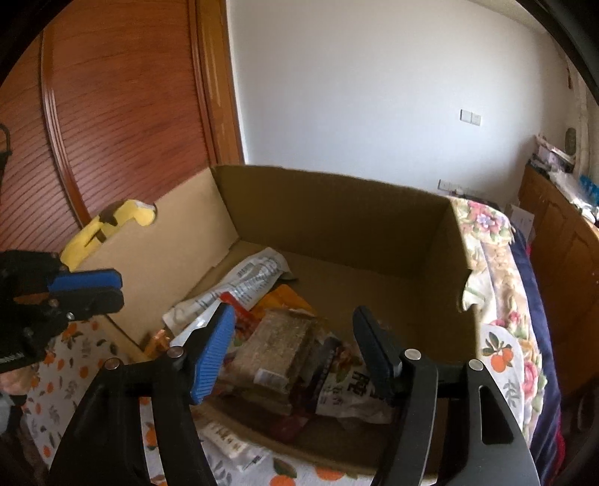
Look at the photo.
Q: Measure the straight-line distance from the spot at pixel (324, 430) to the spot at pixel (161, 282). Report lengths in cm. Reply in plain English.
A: About 23.1 cm.
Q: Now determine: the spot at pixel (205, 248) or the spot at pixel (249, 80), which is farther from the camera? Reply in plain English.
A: Probably the spot at pixel (249, 80).
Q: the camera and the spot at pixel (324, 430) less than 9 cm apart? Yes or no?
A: no
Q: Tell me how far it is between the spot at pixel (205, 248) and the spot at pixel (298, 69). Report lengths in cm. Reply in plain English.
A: Just about 178.4 cm.
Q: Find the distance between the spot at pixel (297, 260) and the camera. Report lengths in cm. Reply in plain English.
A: I'd estimate 31.0 cm.
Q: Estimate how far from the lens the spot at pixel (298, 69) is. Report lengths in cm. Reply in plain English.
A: Looks like 140.3 cm.
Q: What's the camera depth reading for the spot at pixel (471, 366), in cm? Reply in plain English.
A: It's 5.7 cm away.
